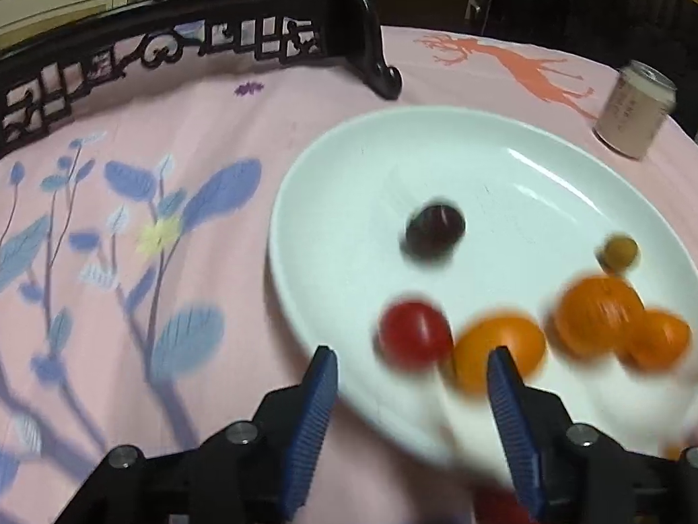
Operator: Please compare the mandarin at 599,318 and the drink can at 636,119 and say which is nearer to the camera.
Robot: mandarin
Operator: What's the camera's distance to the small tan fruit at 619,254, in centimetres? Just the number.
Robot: 23.7
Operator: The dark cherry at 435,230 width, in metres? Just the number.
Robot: 0.027
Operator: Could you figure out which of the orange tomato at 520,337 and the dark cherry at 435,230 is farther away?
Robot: dark cherry
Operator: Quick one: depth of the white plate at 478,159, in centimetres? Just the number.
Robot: 28.8
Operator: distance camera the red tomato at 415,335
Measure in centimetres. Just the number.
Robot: 15.9
